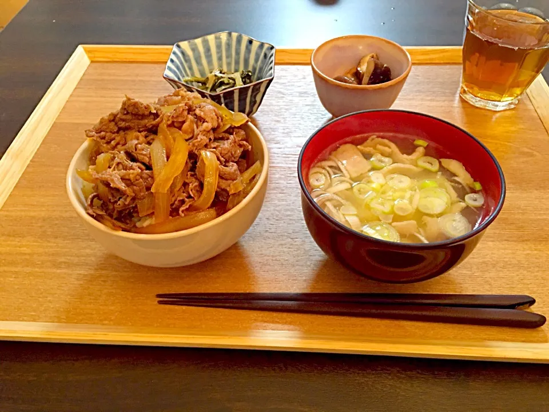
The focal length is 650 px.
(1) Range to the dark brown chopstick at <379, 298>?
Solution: about 38.9 cm
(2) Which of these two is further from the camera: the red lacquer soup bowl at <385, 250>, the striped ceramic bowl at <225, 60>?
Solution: the striped ceramic bowl
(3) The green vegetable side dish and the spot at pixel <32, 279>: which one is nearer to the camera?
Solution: the spot at pixel <32, 279>
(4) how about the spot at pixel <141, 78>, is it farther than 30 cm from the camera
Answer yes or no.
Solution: yes
